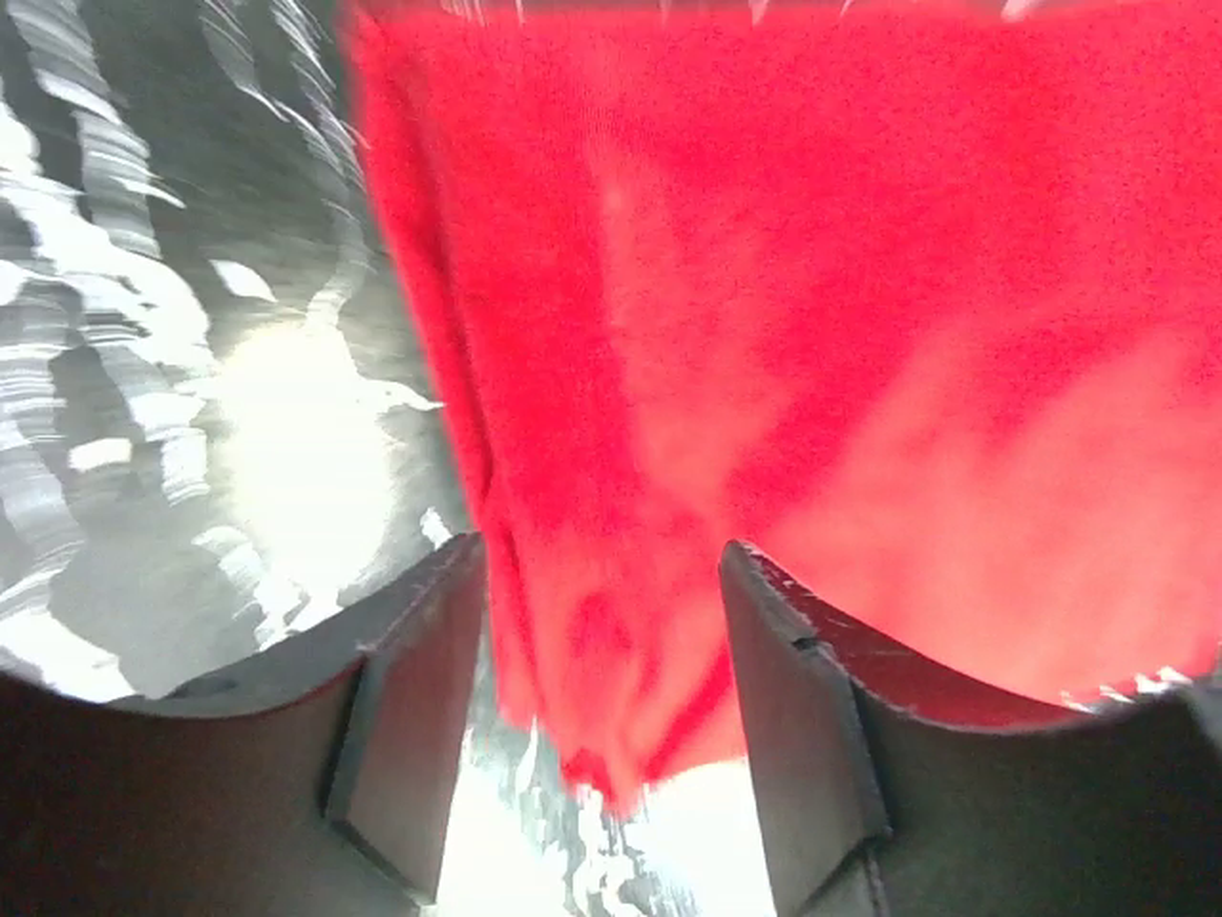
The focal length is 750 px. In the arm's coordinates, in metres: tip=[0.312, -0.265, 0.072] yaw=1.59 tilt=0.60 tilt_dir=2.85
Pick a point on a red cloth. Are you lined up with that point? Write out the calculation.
Red cloth: at (850, 295)
Going straight down, the gripper lands at: (568, 484)
Offset right in the picture ≈ 0.071 m
Offset up in the picture ≈ 0.049 m
Picture right, in the arm's axes = (cos(yaw), sin(yaw)) = (cos(1.59), sin(1.59)) = (-0.019, 1.000)
Picture up, in the arm's axes = (-sin(yaw), cos(yaw)) = (-1.000, -0.019)
Move = offset right × picture right + offset up × picture up = 0.071 × (-0.019, 1.000) + 0.049 × (-1.000, -0.019) = (-0.050, 0.070) m
New position = tip + move = (0.312, -0.265) + (-0.050, 0.070) = (0.262, -0.195) m
Distance to move = √((-0.050)² + 0.070²) = 0.086 m
Lined up (within 0.02 m)? 0.086 ≥ 0.02, so no
